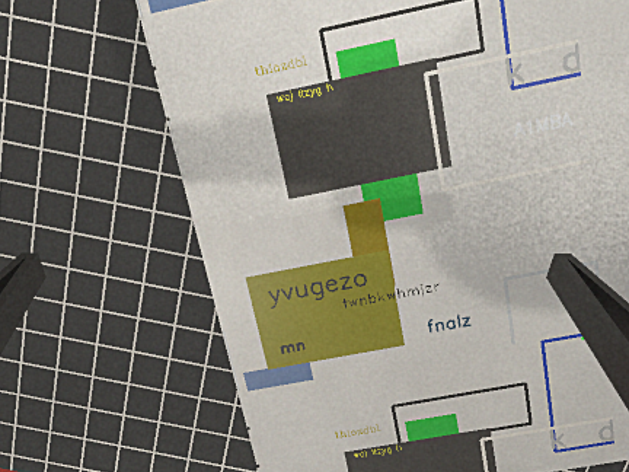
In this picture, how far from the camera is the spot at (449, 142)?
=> Around 12.7 centimeters.
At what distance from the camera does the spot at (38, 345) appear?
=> Around 17.3 centimeters.
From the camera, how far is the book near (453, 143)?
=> Around 12.7 centimeters.
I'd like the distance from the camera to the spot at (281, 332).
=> Around 14.0 centimeters.
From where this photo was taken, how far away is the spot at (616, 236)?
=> Around 13.4 centimeters.
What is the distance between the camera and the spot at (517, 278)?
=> Around 13.7 centimeters.
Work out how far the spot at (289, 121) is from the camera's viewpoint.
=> Around 12.5 centimeters.
